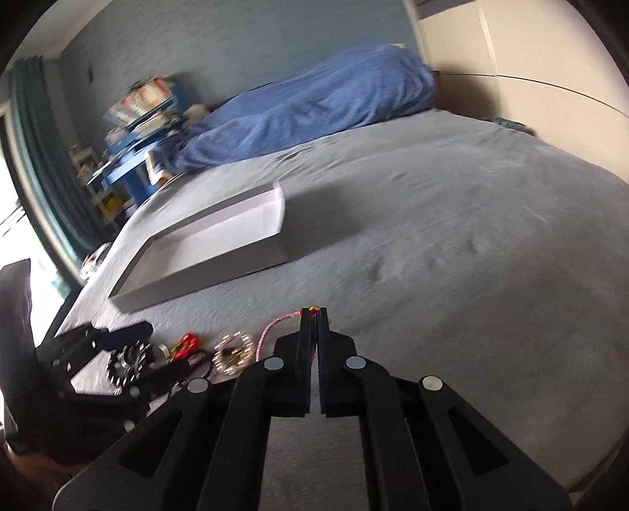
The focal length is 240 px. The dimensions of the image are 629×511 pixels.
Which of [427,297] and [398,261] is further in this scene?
[398,261]

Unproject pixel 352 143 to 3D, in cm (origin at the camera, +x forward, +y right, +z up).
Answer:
(62.1, 11.6, 32.4)

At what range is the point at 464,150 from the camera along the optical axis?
0.384 m

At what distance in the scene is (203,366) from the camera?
7.23 inches

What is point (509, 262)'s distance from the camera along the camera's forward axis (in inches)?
6.50

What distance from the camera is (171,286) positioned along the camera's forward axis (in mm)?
262

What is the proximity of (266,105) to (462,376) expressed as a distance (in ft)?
4.115

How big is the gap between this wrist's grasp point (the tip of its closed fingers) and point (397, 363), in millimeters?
64

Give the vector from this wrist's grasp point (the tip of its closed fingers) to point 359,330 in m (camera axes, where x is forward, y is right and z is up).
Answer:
(0.043, 0.035, -0.017)

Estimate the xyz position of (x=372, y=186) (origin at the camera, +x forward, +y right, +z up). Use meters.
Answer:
(0.361, 0.095, 0.113)

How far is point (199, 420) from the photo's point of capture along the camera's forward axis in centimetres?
5.1

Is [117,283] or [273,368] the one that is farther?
[117,283]

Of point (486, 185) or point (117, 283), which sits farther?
point (117, 283)

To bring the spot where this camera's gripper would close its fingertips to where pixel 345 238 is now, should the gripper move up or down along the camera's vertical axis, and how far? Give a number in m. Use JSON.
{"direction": "up", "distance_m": 0.059}

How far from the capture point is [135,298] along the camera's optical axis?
0.870ft

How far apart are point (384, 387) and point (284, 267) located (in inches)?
8.21

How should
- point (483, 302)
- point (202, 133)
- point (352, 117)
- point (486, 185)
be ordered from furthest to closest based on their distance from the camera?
point (202, 133) → point (352, 117) → point (486, 185) → point (483, 302)

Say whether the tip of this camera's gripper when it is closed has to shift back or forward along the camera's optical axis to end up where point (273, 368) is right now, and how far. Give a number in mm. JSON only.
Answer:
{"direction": "back", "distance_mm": 55}

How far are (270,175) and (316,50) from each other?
4.829 feet

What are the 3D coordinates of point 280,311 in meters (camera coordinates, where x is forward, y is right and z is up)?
(0.212, -0.027, -0.048)

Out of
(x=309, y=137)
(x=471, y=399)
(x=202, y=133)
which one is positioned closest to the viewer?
(x=471, y=399)

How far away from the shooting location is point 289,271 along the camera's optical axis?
254 mm

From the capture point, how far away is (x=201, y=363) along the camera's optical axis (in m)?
0.185

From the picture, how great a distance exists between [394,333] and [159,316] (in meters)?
0.273

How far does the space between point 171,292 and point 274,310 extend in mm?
152

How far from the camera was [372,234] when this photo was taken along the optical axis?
262 mm

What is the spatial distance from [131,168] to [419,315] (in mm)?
1857
